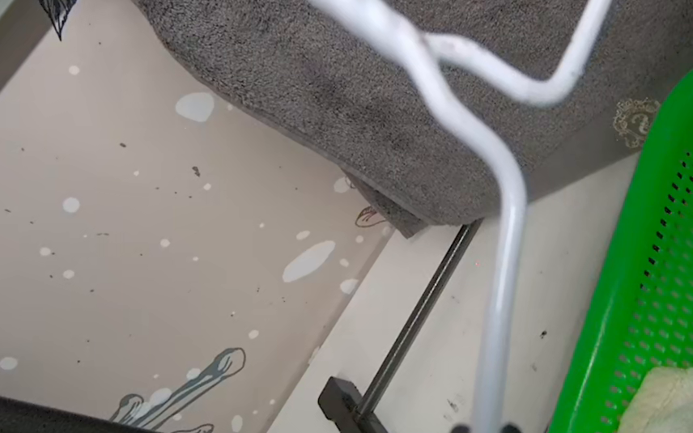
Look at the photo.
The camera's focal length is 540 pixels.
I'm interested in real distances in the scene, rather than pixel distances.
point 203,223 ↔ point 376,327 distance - 0.21 meters
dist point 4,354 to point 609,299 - 0.56 meters
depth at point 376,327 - 0.60 meters
